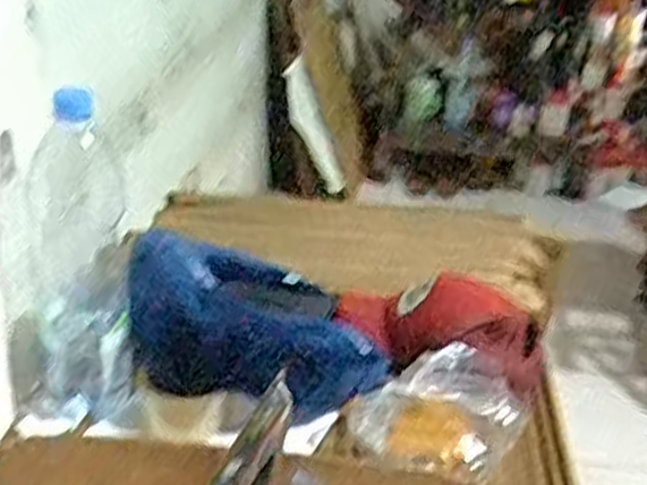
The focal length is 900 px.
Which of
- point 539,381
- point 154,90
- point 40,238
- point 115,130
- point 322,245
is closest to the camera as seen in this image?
point 40,238

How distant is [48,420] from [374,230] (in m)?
0.638

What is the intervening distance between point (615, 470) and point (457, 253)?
3.250ft

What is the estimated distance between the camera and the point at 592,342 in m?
2.851

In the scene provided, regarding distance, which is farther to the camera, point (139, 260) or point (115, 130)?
point (115, 130)

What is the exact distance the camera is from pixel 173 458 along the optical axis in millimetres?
865

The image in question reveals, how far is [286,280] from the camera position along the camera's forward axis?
105.8 cm

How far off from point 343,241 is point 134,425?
55.4 cm

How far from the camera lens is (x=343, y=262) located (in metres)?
1.362

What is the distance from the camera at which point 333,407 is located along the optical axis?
37.44 inches

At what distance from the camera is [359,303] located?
3.710ft

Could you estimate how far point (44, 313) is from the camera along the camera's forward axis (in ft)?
3.027

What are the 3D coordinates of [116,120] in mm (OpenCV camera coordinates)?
(-403, -237, 1761)

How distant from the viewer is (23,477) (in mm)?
816

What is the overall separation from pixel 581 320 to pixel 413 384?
2.079 meters

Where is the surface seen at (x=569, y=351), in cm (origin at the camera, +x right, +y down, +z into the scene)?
(76.7, 34.1, 277.4)

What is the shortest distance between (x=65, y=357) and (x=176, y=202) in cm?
60.7

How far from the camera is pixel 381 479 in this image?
855mm

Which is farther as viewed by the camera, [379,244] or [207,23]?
[207,23]

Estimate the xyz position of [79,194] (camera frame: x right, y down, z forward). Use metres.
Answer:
(-0.244, -0.048, 0.909)

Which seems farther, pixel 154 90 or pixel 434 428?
pixel 154 90

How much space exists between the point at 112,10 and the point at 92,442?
41.92 inches

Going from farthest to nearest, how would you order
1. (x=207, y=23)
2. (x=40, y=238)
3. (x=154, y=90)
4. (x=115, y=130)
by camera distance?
(x=207, y=23), (x=154, y=90), (x=115, y=130), (x=40, y=238)
